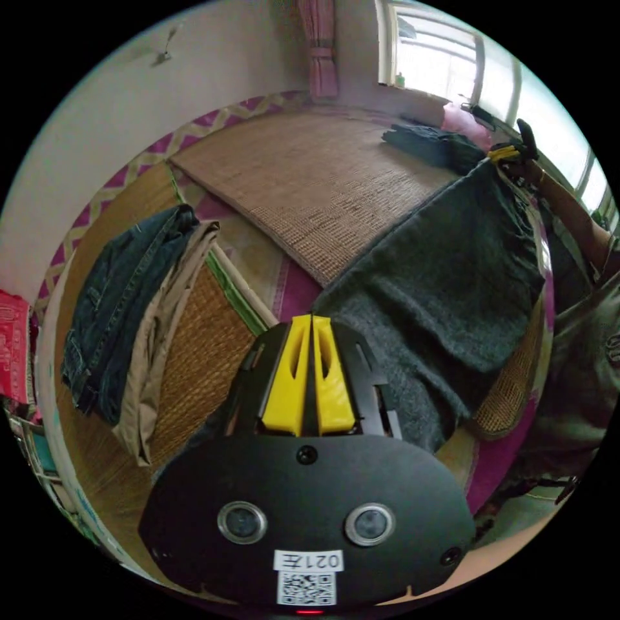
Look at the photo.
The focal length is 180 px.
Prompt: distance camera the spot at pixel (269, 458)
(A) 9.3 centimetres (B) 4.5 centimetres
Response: B

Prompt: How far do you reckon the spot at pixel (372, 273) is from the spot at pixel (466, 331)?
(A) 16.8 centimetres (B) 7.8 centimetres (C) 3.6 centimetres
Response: A

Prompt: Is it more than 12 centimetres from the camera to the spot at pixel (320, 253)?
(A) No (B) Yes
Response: B

